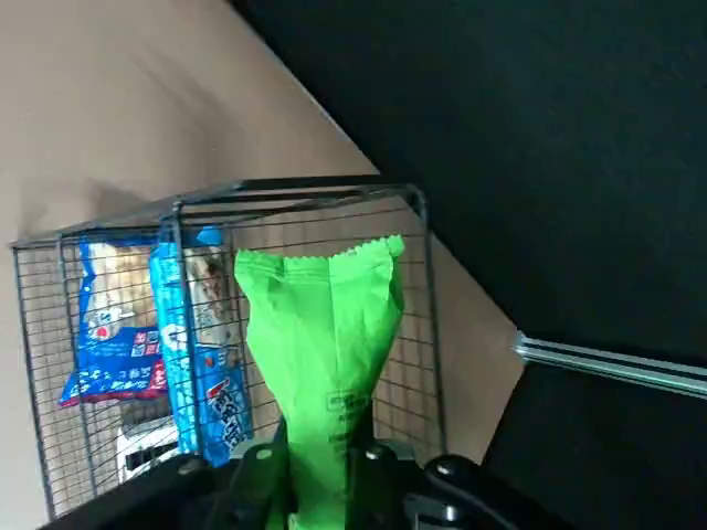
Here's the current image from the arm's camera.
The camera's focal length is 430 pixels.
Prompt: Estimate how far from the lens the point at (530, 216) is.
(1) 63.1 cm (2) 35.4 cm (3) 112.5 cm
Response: (1) 63.1 cm

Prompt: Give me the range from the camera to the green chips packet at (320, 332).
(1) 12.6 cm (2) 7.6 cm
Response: (1) 12.6 cm

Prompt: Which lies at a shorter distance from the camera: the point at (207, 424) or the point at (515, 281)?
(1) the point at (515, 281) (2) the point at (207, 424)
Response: (2) the point at (207, 424)

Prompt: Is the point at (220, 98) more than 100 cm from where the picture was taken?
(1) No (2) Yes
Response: (1) No

